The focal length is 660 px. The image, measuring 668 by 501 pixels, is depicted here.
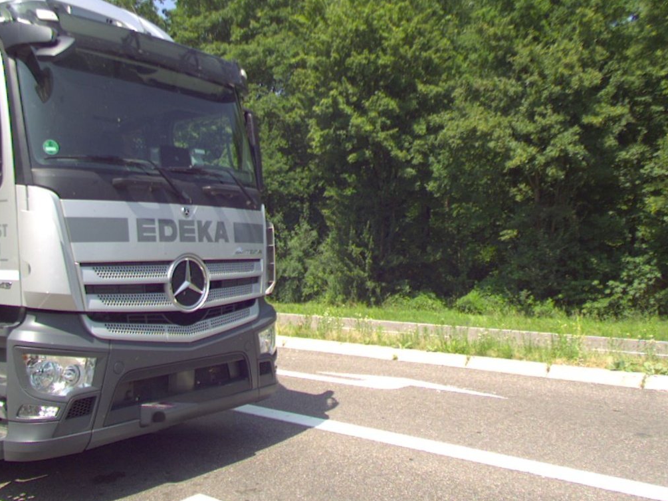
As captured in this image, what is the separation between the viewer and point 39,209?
3.69m

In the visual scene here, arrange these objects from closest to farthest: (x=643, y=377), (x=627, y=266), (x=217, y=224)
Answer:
(x=217, y=224), (x=643, y=377), (x=627, y=266)

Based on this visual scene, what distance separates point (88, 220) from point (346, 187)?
25474 mm

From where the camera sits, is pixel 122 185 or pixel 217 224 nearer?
pixel 122 185

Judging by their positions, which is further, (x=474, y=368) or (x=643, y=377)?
(x=474, y=368)

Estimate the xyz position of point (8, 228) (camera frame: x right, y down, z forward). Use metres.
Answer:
(-1.91, -0.13, 3.70)

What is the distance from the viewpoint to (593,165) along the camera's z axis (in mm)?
22702

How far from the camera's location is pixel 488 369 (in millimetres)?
8562

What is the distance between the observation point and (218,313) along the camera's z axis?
475cm

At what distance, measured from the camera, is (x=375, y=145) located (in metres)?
29.1

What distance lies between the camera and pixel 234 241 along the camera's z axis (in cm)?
499

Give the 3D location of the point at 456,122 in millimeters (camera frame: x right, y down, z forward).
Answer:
(4201, -4352, 23985)

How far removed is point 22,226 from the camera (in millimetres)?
3628

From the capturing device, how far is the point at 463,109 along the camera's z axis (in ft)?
77.3

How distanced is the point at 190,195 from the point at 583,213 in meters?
24.7

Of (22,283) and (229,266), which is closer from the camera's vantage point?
(22,283)

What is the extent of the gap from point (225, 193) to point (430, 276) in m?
23.7

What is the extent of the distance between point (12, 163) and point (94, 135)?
2419 mm

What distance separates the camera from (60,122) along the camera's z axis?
5786mm

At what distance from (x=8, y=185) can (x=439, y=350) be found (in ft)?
21.8

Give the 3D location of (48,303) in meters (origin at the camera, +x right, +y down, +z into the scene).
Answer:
(-1.64, 0.30, 3.66)

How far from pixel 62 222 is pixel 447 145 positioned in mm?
22094

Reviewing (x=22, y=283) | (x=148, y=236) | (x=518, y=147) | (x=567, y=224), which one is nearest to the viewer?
(x=22, y=283)
